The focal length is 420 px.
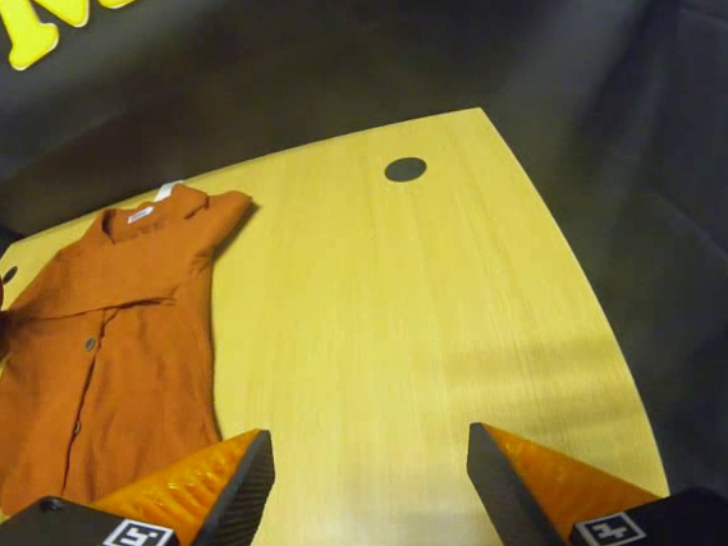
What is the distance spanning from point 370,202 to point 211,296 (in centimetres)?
23.3

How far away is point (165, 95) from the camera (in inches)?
20.01

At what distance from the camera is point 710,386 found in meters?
0.508

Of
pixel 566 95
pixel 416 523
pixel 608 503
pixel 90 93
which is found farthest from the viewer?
pixel 566 95

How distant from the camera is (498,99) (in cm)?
57.8

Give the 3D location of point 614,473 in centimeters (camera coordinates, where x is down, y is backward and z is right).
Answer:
(16.4, -22.1, 17.6)

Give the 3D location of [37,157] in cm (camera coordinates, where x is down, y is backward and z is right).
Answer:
(-23.1, -55.2, -59.9)

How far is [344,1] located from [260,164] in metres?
0.335

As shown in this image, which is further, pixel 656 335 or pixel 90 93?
pixel 656 335

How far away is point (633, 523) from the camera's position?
0.204 feet

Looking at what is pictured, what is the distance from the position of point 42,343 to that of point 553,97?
896 mm

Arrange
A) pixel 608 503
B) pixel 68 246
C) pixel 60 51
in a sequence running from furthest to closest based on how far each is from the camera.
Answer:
1. pixel 68 246
2. pixel 60 51
3. pixel 608 503

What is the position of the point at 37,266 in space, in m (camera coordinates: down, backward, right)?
(-0.007, -0.645, -0.660)

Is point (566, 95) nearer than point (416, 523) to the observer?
No

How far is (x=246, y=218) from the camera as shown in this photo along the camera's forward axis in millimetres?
555

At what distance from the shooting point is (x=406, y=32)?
1.561 ft

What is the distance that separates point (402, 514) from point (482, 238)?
0.307 meters

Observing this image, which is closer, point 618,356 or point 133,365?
point 618,356

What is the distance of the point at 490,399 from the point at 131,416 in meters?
0.343

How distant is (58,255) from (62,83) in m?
0.359

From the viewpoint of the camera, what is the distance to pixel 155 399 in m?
0.362

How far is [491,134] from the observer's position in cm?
55.4

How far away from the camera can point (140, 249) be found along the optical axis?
54.9cm
